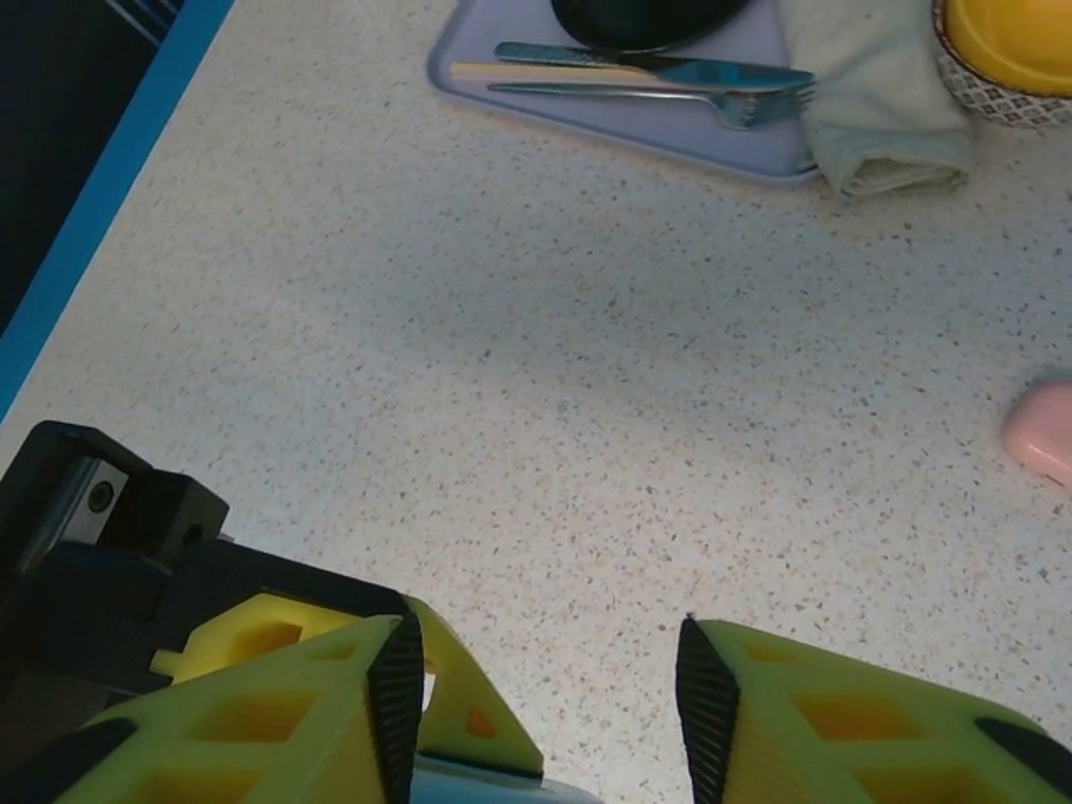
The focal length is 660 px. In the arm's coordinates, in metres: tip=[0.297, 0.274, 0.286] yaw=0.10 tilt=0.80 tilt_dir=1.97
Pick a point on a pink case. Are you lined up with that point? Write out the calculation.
Pink case: at (1041, 422)
Spot straight below the gripper: (697, 619)
Gap right in the image: about 0.166 m
Gap up in the image: about 0.088 m
Image right, in the arm's axes = (cos(yaw), sin(yaw)) = (cos(0.10), sin(0.10)) = (0.995, 0.100)
Image up, in the arm's axes = (-sin(yaw), cos(yaw)) = (-0.100, 0.995)
Move = gap right * image right + gap up * image up = 0.166 * (0.995, 0.100) + 0.088 * (-0.100, 0.995) = (0.156, 0.104) m
Target = tip + move = (0.297, 0.274) + (0.156, 0.104) = (0.453, 0.378) m
Length of the move = sqrt(0.156^2 + 0.104^2) = 0.187 m
Lined up (within 0.02 m)? 0.187 >= 0.02, so no
